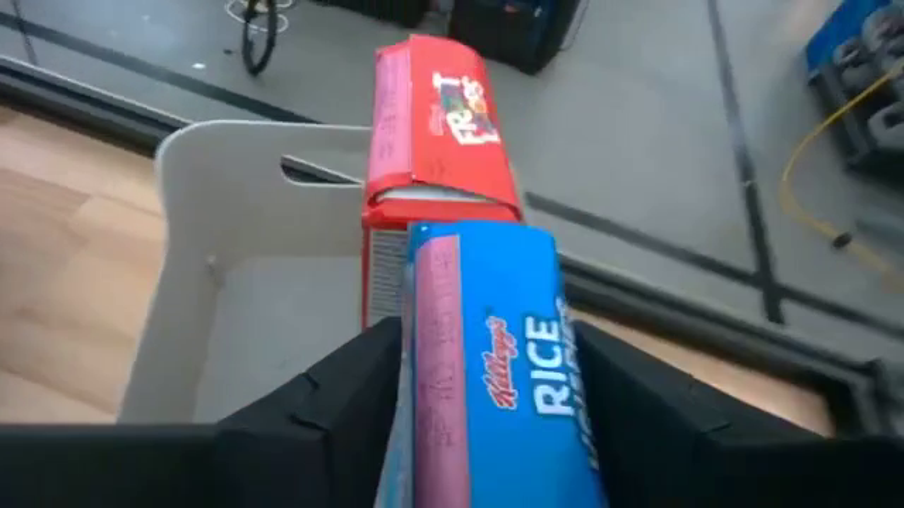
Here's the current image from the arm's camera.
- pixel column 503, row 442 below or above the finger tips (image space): below
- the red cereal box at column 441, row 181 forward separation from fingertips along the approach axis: 0.018 metres
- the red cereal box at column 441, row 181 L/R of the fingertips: left
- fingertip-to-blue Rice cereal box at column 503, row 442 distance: 0.035 metres
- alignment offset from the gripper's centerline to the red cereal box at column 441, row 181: 0.012 metres left, 0.033 metres up
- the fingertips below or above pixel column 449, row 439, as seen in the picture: above
